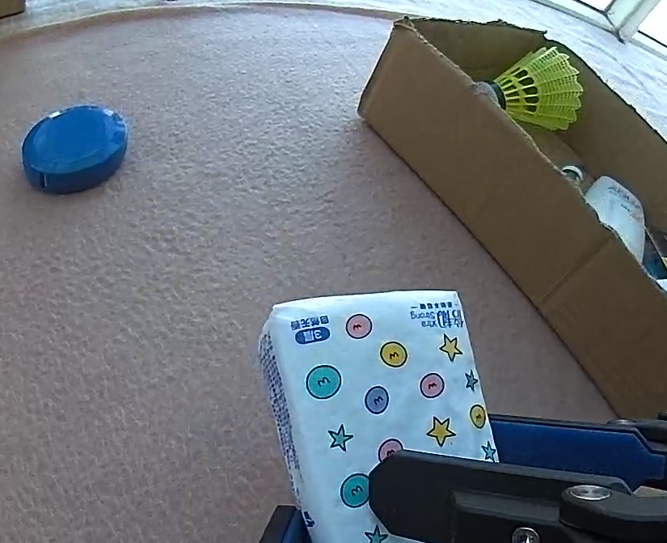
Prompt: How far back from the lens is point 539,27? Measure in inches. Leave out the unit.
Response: 23.0

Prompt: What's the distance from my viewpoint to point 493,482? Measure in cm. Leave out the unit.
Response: 8.3

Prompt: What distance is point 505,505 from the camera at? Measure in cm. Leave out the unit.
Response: 7.7

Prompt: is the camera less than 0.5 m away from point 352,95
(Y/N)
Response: Y.

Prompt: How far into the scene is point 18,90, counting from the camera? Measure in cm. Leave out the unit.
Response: 22.9

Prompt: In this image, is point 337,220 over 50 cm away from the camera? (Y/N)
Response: N.

